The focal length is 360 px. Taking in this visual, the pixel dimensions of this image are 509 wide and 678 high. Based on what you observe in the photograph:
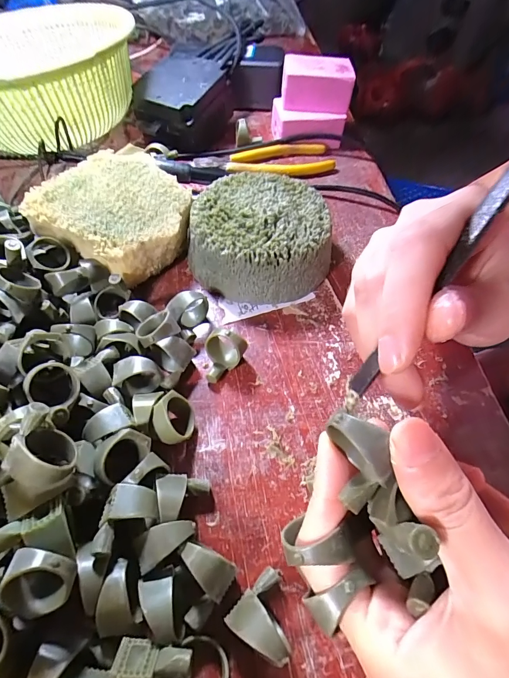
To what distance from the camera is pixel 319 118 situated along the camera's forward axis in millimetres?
369

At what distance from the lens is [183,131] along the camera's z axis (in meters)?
0.357

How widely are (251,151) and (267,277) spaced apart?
0.191m

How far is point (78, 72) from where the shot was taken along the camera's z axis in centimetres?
29.2

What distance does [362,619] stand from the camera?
0.376 ft

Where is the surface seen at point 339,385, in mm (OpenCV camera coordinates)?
(54, 29, 230)

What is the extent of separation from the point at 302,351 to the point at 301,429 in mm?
55

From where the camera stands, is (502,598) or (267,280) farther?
(267,280)

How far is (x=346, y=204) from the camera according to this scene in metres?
0.342

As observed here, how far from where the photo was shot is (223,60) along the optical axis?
14.97 inches

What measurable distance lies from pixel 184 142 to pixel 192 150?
1.1 centimetres

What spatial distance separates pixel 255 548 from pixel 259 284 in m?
0.159

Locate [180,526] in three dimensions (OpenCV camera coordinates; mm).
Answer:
(-33, 84, 163)

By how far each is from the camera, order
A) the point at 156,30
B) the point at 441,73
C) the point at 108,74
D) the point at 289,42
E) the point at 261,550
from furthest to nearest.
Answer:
1. the point at 441,73
2. the point at 289,42
3. the point at 156,30
4. the point at 108,74
5. the point at 261,550

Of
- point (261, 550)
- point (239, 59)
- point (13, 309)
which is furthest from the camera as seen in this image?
point (239, 59)

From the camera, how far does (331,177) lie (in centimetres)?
36.6

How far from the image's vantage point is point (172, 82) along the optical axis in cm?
34.2

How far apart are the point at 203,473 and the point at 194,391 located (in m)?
0.050

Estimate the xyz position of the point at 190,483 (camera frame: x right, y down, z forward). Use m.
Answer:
(-0.032, 0.073, 0.184)

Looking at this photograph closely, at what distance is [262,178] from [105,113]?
18.2cm

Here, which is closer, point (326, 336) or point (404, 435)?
point (404, 435)

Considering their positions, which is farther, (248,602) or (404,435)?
(248,602)

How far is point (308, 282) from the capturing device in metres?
0.266
